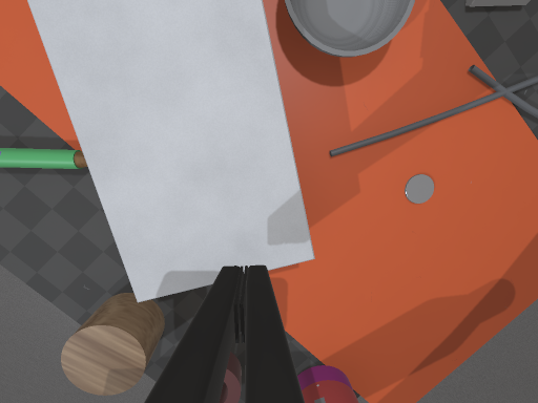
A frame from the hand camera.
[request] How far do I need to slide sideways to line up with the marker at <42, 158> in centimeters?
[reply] Left 13.2cm
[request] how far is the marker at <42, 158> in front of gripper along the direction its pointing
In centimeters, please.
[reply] 5.5cm
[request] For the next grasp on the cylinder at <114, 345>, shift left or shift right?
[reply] Left
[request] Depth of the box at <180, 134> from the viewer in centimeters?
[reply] 13.6cm
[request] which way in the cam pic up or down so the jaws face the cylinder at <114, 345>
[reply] Down
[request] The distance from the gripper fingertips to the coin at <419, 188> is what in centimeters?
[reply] 15.6cm
